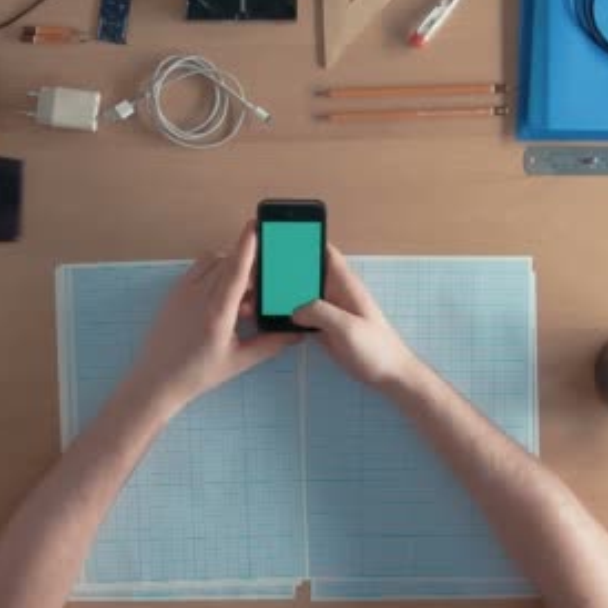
**Question:** What's the end-to-end length of the wooden pencil @ column 411, row 92, in mm? A rough figure will do.
**Answer:** Roughly 166 millimeters.

**Question:** Looking at the white open notebook @ column 307, row 444, how wide is it, in mm? A rough figure will do.
**Answer:** Something like 420 millimeters.

**Question:** How wide is the wooden pencil @ column 411, row 92 where the fingers would close on it, in mm? A rough figure will do.
**Answer:** 8 millimeters, roughly.

**Question:** i need the depth for the white open notebook @ column 307, row 444
(in mm) A rough figure will do.
**Answer:** That's 1074 millimeters.

**Question:** In this picture, how far from the camera is the wooden pencil @ column 411, row 92, in mm? A rough figure will do.
**Answer:** 1084 millimeters, roughly.

